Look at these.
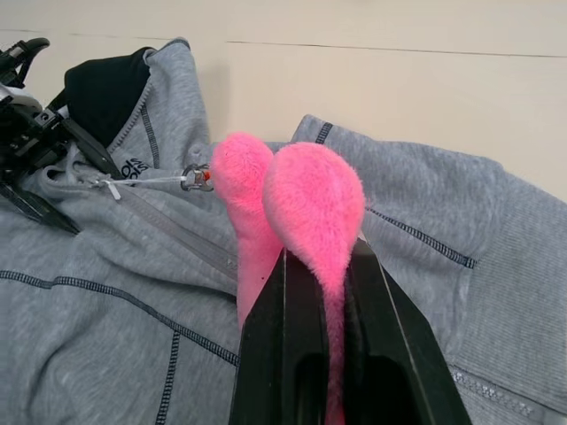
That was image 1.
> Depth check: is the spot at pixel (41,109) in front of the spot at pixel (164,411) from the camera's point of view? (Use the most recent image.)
no
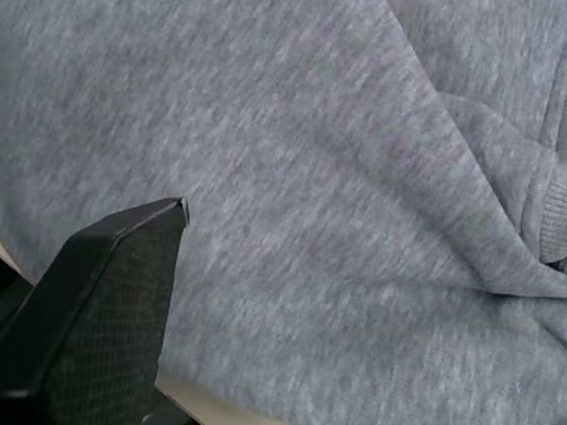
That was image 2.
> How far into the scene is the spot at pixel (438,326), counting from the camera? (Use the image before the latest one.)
164 millimeters
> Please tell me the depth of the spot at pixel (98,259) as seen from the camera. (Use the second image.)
74 millimeters
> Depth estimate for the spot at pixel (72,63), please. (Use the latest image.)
136 millimeters
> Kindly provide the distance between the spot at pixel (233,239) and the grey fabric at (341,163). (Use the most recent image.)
33 millimeters
